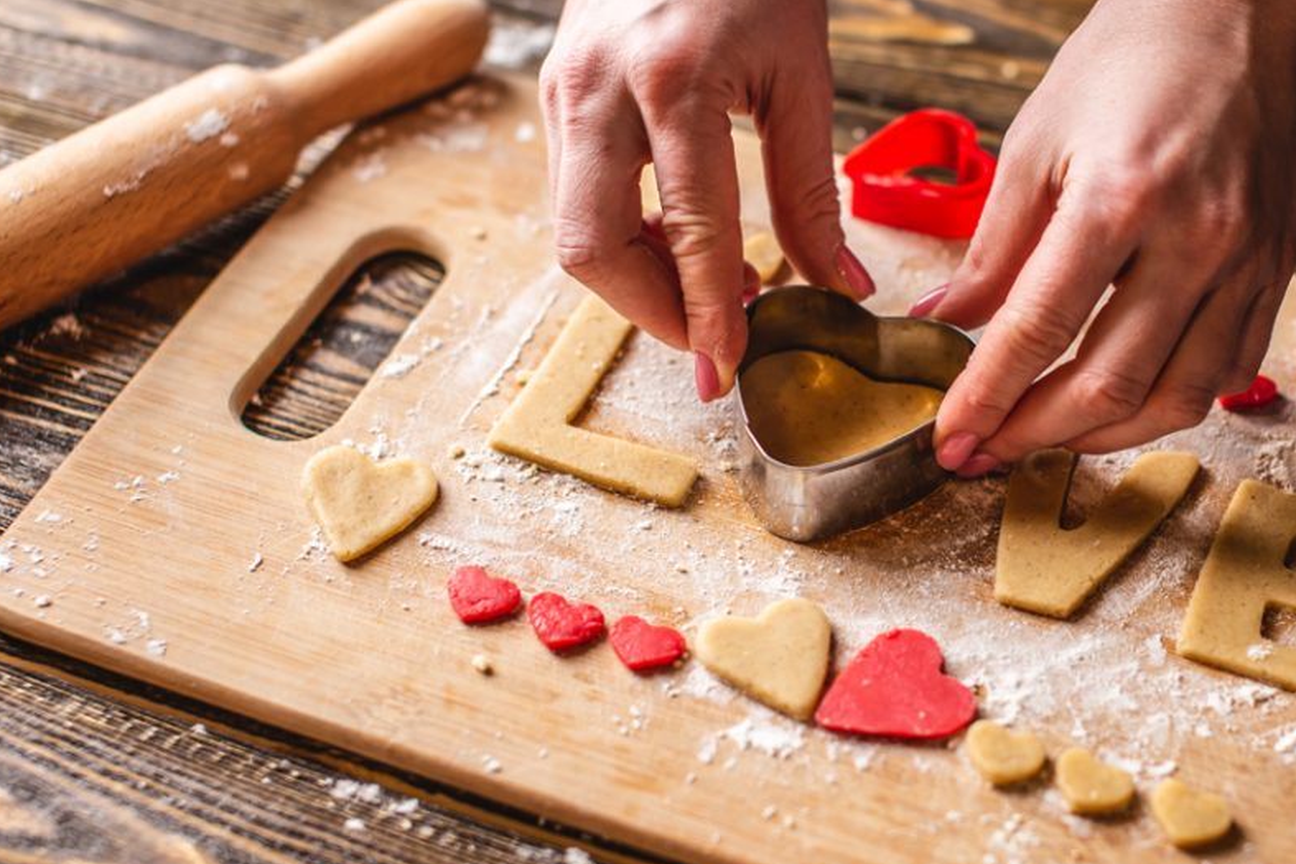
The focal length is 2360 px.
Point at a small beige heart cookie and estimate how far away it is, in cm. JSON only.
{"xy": [363, 497], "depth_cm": 66.3}
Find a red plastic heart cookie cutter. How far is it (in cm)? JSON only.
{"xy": [909, 186], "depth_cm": 74.2}
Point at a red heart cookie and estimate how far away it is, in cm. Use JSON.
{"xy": [898, 692], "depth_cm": 62.4}
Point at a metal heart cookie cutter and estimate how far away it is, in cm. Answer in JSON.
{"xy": [873, 359], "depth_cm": 69.0}
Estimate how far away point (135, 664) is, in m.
0.632
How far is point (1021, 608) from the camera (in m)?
0.647
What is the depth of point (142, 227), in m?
0.731
